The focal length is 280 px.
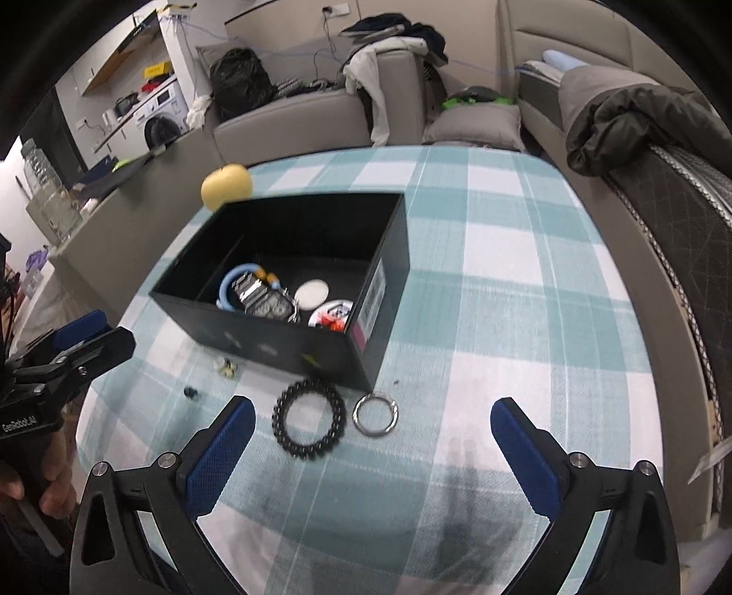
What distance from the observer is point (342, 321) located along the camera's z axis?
202 millimetres

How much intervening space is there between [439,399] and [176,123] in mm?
2257

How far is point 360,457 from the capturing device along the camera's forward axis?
0.153 metres

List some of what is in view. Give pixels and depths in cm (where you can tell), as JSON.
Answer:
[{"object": "small stud", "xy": [227, 366], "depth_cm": 19.6}, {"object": "silver ring", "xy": [376, 414]}, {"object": "steel watch", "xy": [259, 300], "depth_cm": 21.2}, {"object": "white disc", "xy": [311, 293], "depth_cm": 22.9}, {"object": "red-and-white badge", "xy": [332, 314], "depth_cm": 20.7}, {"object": "blue bangle", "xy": [225, 285]}]

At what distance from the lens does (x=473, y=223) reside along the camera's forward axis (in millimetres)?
263

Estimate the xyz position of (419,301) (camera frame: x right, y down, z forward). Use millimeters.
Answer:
(34, -12, 214)

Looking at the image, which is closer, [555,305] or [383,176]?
[555,305]

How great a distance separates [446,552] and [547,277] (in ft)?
0.723

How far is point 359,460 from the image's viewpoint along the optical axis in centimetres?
15.2

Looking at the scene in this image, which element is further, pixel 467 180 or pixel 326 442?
pixel 467 180

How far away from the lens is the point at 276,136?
1180 millimetres

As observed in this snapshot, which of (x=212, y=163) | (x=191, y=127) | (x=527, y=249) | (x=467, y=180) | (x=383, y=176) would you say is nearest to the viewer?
(x=527, y=249)

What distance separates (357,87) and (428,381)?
1.252 metres

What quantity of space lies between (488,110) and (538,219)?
1251 mm

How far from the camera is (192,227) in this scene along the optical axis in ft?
1.203

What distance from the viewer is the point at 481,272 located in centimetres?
22.3

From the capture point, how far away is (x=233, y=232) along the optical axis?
0.242m

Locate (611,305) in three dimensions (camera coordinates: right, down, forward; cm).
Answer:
(20.8, -1.0, 18.2)
